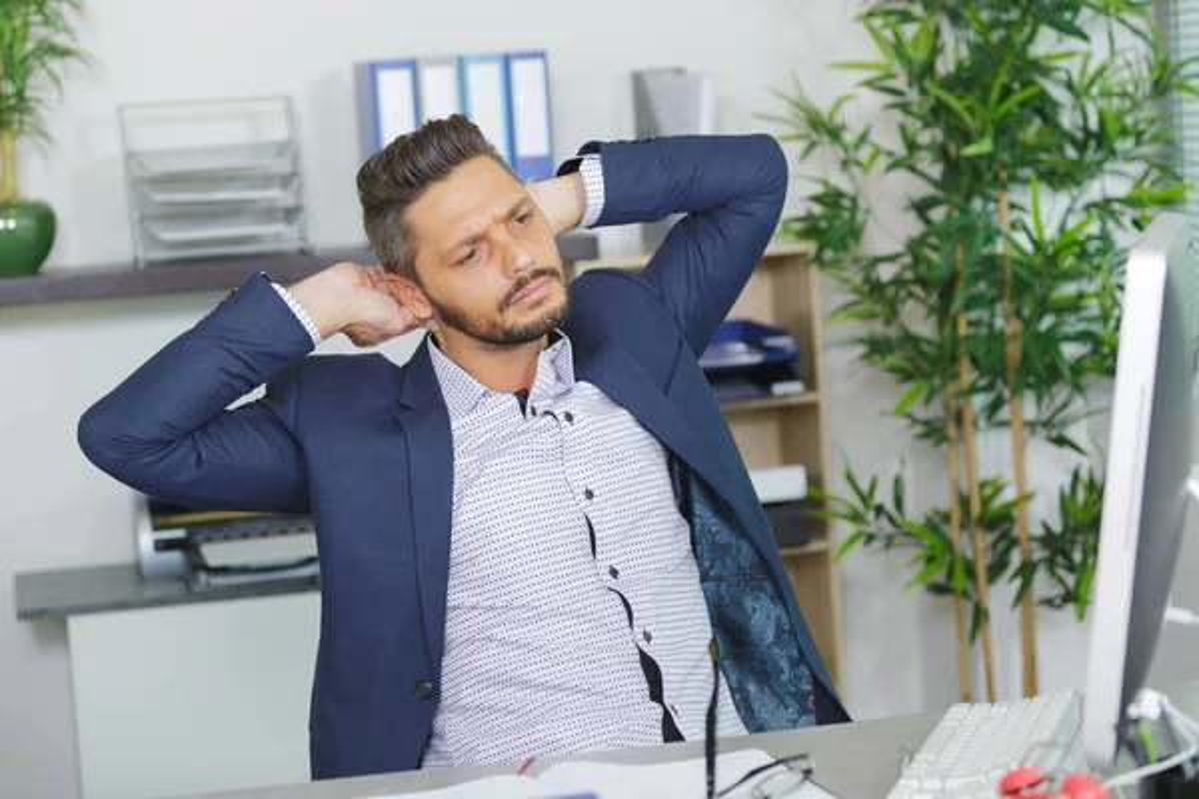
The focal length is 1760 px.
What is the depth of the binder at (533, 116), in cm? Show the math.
Edges: (527, 51), (534, 180)
True size: about 26.0 cm
Apparent size = sqrt((534 - 527)^2 + (180 - 51)^2) = 129 px
Distance = focal length * true size / apparent size = 1760 * 26.0 / 129 = 354.7 cm
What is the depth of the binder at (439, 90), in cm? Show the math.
Edges: (437, 57), (442, 118)
True size: about 12.0 cm
Apparent size = sqrt((442 - 437)^2 + (118 - 57)^2) = 61 px
Distance = focal length * true size / apparent size = 1760 * 12.0 / 61 = 346.2 cm
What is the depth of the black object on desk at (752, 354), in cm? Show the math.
Edges: (700, 359), (799, 359)
True size: about 20.3 cm
Apparent size = 799 - 700 = 99 px
Distance = focal length * true size / apparent size = 1760 * 20.3 / 99 = 360.9 cm
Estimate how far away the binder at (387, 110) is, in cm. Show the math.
Edges: (360, 62), (367, 159)
True size: about 19.1 cm
Apparent size = sqrt((367 - 360)^2 + (159 - 62)^2) = 97 px
Distance = focal length * true size / apparent size = 1760 * 19.1 / 97 = 346.6 cm
